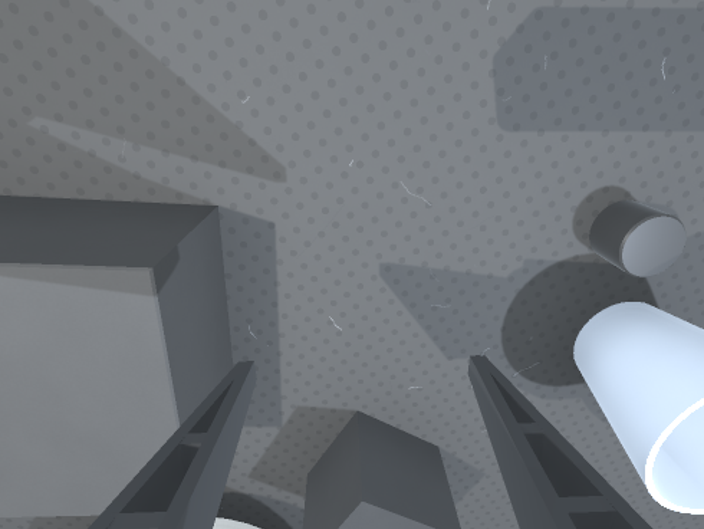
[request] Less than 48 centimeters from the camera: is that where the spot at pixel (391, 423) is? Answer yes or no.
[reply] yes
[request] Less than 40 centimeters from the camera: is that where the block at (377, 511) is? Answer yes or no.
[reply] yes
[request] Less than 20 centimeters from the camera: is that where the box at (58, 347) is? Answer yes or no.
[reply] yes
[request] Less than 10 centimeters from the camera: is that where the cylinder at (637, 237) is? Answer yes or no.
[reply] no
